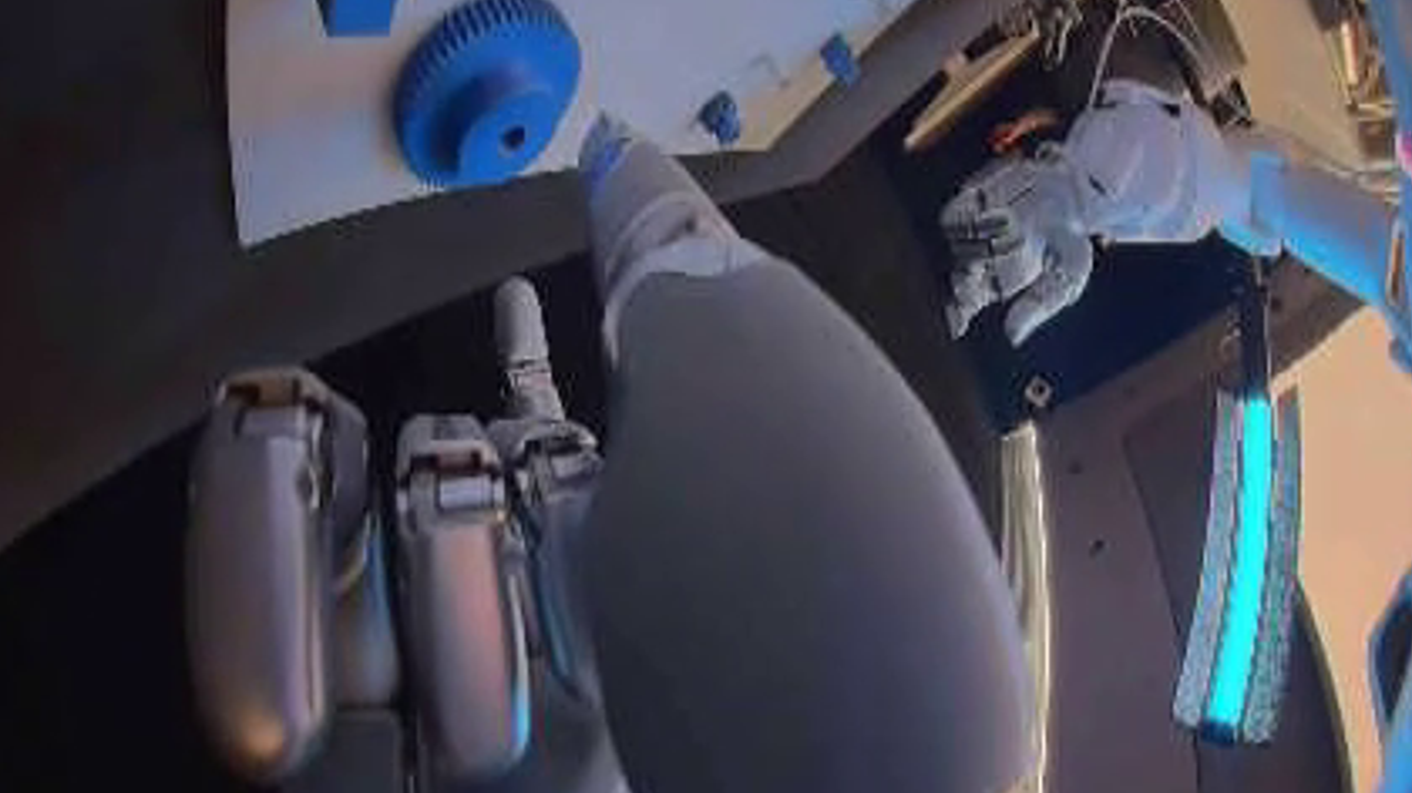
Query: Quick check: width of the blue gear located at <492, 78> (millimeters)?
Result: 56
